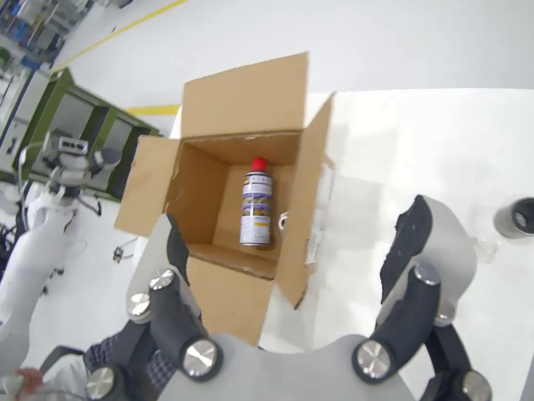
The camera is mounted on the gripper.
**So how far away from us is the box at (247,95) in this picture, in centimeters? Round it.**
Roughly 40 centimeters.

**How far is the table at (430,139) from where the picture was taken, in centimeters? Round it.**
Roughly 42 centimeters from the viewpoint.

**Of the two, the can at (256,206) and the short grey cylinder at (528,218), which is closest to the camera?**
That's the short grey cylinder.

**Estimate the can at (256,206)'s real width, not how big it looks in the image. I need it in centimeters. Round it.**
Around 6 centimeters across.

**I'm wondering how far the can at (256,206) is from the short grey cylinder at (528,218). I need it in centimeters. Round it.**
They're about 45 centimeters apart.

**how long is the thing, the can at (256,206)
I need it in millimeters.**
I'd guess 197 millimeters.

